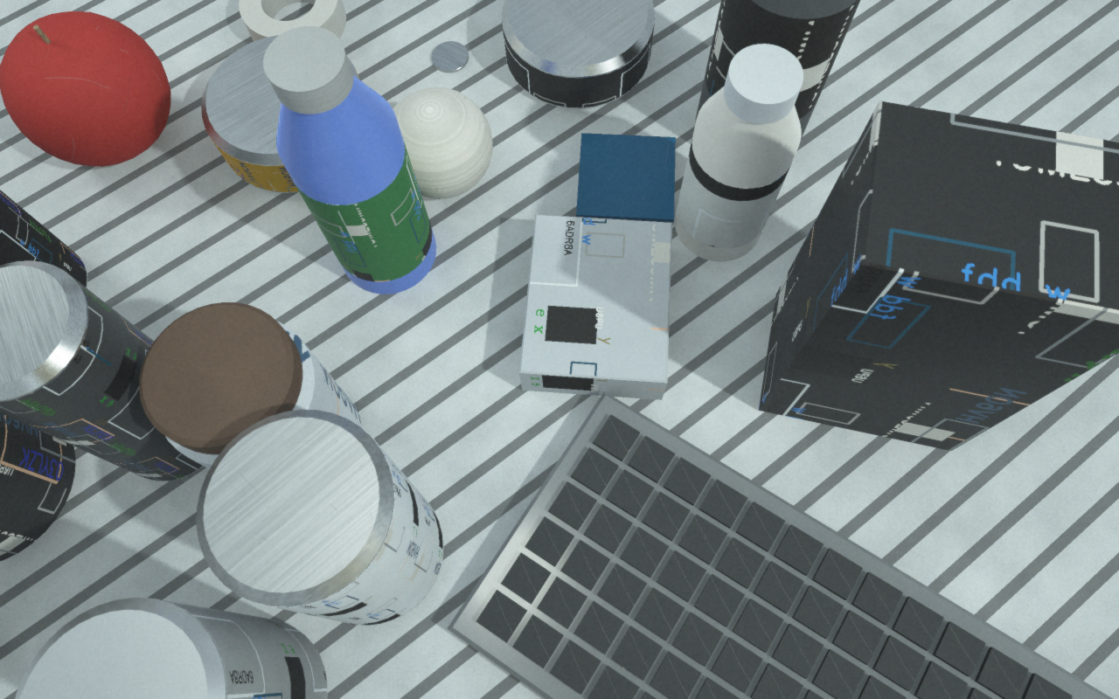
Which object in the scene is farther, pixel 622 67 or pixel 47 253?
pixel 622 67

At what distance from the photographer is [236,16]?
1.657 feet

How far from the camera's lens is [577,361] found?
1.284ft

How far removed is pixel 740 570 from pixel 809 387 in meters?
0.086

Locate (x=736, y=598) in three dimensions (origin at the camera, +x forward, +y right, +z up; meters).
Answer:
(0.362, 0.077, -0.108)

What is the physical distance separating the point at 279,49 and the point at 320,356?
6.48 inches

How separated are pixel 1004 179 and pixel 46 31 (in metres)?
0.434

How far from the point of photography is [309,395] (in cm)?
32.5

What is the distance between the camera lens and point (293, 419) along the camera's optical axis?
285 mm

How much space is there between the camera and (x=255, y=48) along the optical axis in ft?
1.483

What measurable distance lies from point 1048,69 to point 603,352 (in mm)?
321

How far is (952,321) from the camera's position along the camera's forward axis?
0.283 metres

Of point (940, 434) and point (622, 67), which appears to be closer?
point (940, 434)

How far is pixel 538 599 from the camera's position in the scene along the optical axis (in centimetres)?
36.6

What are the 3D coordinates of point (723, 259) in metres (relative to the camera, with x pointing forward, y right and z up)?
(0.437, 0.086, 0.048)

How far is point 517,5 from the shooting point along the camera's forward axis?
46.0 centimetres

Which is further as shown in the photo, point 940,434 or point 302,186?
point 940,434
